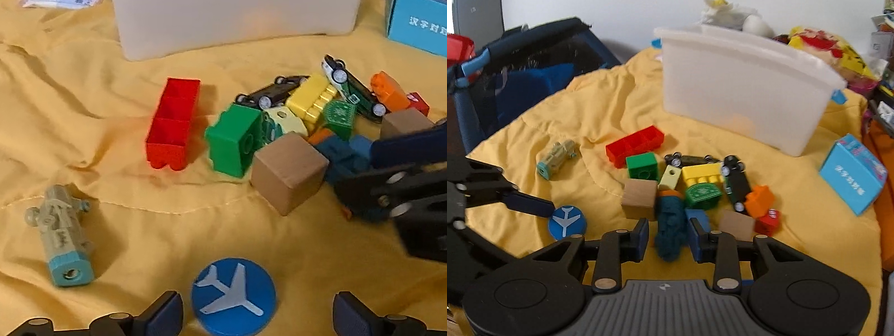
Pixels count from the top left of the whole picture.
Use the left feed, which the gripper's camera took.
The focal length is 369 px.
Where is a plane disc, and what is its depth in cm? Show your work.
Position in the image: (235, 298)
Opposite edges: (194, 312), (274, 285)
Size in the image = sqrt((274 - 194)**2 + (312 - 285)**2) = 84 px
Physical size ~ 3.7 cm
Distance = focal length * physical size / size in the image = 369 * 3.7 / 84 = 16.3 cm
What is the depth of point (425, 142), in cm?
16.6
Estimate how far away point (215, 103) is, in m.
0.252
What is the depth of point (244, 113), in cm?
20.5
